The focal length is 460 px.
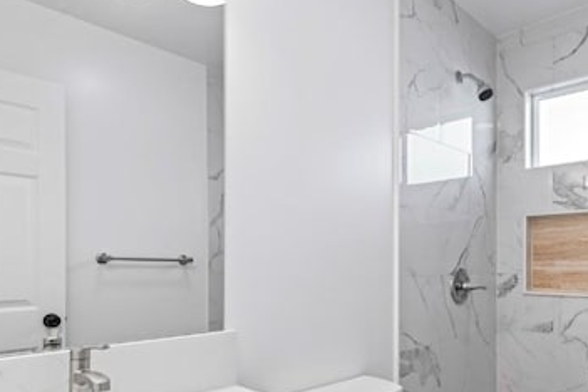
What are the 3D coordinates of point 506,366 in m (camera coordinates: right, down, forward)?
(1.13, 0.90, 2.25)

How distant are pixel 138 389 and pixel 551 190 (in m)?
2.06

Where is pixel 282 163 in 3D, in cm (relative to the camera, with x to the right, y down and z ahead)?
(-3, -9, 140)

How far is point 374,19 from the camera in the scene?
1.81 m

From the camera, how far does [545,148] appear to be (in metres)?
2.37

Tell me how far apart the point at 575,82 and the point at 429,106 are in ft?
2.90

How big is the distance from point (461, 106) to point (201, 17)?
136 cm

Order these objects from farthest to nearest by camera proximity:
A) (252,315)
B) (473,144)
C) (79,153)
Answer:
(473,144) → (252,315) → (79,153)

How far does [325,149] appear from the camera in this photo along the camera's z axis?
1.55 meters

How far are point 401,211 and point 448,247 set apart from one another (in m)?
0.38

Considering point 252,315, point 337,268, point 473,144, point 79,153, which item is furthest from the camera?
point 473,144

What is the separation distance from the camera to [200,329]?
116 centimetres

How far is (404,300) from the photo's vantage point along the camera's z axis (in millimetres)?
1763

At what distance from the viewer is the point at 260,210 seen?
1.33 m

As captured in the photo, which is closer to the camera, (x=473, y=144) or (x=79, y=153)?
(x=79, y=153)

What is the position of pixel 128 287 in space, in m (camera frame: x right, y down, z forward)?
(-0.38, 0.22, 1.09)

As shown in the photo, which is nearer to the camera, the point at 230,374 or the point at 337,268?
the point at 230,374

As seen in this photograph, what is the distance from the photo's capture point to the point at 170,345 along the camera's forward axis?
108 centimetres

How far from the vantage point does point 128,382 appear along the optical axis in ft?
3.28

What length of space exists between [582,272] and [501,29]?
1329mm

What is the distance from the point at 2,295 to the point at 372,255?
3.73ft

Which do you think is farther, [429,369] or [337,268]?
[429,369]

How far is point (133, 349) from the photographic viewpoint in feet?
3.36
